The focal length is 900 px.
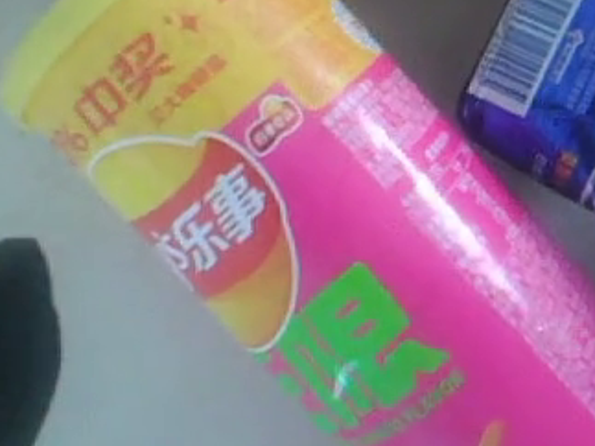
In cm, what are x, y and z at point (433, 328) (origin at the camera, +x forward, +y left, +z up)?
(17.0, -2.5, -2.0)

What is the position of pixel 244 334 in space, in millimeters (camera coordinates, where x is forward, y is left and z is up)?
(189, 11, -22)

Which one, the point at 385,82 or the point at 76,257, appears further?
the point at 76,257

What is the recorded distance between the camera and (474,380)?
6.65 inches

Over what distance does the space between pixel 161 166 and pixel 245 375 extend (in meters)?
0.084

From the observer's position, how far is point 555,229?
0.238 m

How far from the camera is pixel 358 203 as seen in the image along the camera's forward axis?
0.171 metres

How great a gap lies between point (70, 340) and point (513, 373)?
125 millimetres

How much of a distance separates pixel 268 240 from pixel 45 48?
57 millimetres

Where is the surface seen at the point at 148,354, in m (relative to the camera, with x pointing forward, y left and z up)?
(0.245, 0.038, -0.034)

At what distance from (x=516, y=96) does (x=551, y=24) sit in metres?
0.016

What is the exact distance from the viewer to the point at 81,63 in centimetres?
17.8

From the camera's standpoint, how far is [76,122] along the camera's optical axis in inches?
7.26

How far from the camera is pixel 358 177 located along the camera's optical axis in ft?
0.564

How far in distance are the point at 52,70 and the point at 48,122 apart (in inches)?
0.47

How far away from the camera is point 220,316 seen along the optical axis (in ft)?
0.626

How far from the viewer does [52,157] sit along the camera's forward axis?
0.245 m

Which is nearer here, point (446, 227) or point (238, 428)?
point (446, 227)

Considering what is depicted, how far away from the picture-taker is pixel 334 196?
0.563 ft

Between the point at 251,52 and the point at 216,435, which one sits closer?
the point at 251,52
